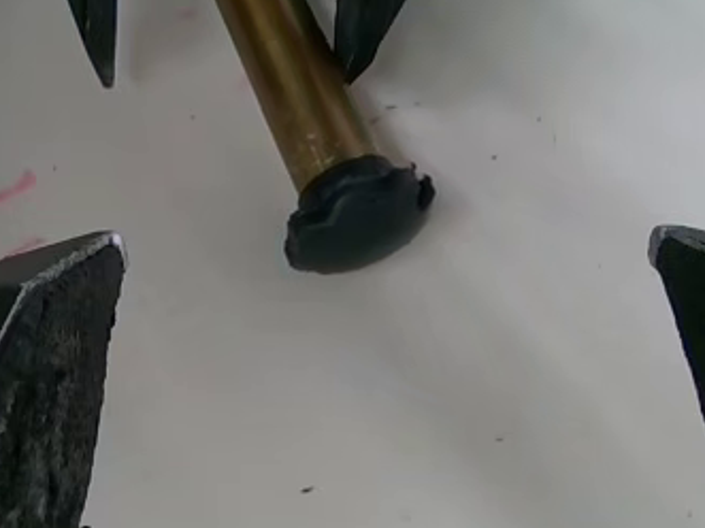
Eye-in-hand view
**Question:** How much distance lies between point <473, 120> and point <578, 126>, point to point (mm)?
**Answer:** Somewhere around 37 mm.

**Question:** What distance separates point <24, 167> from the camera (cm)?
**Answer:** 26.0 cm.

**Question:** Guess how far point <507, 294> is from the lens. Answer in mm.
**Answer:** Estimated at 264 mm.

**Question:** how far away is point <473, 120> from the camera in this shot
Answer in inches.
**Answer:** Roughly 11.3 in.

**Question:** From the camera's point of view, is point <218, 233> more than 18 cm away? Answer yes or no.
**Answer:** Yes.

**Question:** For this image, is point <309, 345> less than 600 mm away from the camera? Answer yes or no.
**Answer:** Yes.

